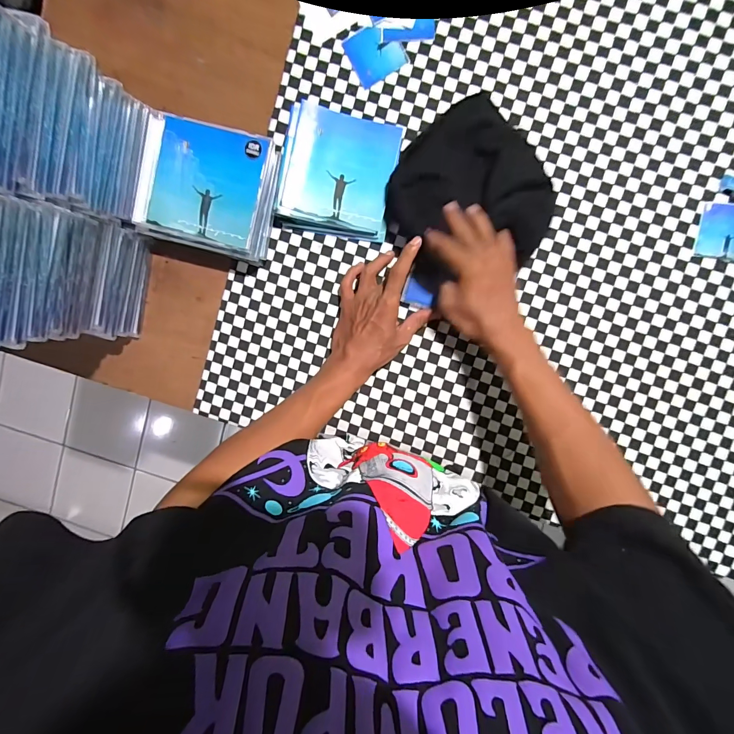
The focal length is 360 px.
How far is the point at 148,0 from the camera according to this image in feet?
1.458

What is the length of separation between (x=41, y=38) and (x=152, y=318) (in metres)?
0.282

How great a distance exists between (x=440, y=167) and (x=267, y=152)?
0.199 m

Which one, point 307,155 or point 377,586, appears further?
point 307,155

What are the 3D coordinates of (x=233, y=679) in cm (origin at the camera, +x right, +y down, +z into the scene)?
(-4.9, 11.5, 13.4)

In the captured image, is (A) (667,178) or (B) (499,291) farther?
(A) (667,178)

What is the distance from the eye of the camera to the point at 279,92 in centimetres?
44.6

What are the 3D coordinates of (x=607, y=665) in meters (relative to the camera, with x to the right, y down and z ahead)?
(0.121, 0.151, 0.183)

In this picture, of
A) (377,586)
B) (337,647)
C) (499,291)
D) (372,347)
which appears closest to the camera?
(337,647)

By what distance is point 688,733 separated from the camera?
0.156 metres

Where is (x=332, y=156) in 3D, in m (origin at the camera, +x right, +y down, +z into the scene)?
(-0.041, -0.251, 0.432)

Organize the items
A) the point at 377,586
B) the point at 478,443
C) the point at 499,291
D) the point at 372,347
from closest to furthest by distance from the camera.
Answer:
the point at 377,586
the point at 499,291
the point at 372,347
the point at 478,443

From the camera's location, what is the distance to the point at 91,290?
0.398m

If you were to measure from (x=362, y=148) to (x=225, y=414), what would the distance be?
14.92 inches

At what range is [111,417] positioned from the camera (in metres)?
1.667

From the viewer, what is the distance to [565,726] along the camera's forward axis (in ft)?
0.446

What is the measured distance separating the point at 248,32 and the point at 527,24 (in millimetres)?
334

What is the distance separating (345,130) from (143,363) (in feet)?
1.299

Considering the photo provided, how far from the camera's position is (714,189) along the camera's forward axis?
1.406 feet

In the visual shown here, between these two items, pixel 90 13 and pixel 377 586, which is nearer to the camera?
pixel 377 586

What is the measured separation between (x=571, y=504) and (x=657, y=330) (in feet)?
0.884

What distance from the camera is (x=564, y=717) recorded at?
0.139m

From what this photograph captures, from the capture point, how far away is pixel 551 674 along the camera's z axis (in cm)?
15.9
